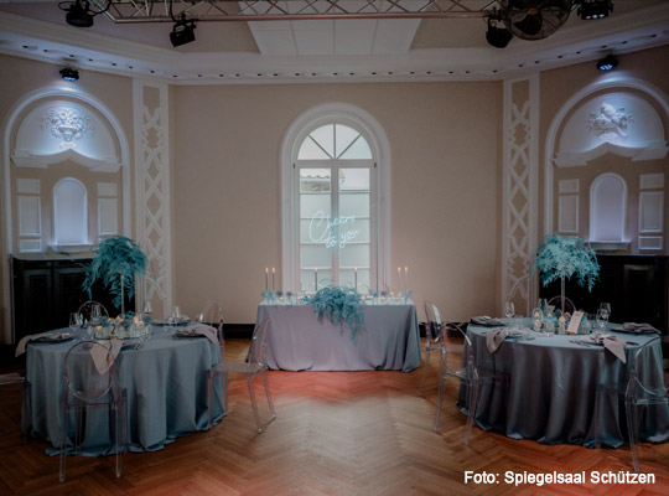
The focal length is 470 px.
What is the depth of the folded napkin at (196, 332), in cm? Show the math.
Edges: (176, 329), (218, 337)
True span ≈ 37.7 cm
Span in the image = √((218 - 176)² + (337 - 329)²) = 43 px
Distance = focal length × true span / span in the image = 470 × 37.7 / 43 = 412.1 cm
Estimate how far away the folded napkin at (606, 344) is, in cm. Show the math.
Edges: (578, 339), (626, 361)
True span ≈ 40.8 cm
Span in the image = √((626 - 578)² + (361 - 339)²) = 53 px
Distance = focal length × true span / span in the image = 470 × 40.8 / 53 = 361.8 cm
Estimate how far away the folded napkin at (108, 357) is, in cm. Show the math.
Edges: (102, 340), (102, 375)
True span ≈ 25.5 cm
Span in the image = 375 - 340 = 35 px
Distance = focal length × true span / span in the image = 470 × 25.5 / 35 = 342.4 cm
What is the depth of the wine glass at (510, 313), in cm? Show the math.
Edges: (509, 301), (509, 322)
True span ≈ 19.6 cm
Span in the image = 322 - 301 = 21 px
Distance = focal length × true span / span in the image = 470 × 19.6 / 21 = 438.7 cm
